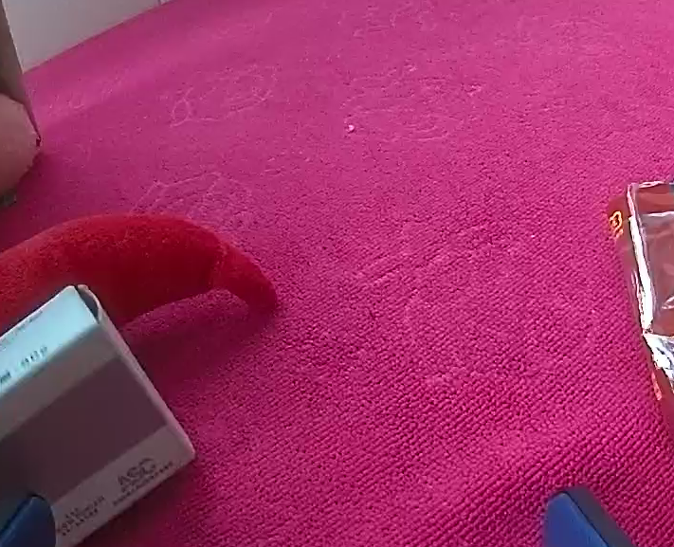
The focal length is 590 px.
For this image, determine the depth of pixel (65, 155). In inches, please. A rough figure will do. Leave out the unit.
11
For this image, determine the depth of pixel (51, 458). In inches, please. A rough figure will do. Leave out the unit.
4
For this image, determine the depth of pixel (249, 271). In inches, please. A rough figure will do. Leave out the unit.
6
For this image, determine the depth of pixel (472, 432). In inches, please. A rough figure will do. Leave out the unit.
5
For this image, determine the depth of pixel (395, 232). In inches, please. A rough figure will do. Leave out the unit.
7
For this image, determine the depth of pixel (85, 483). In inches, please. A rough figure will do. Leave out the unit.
5
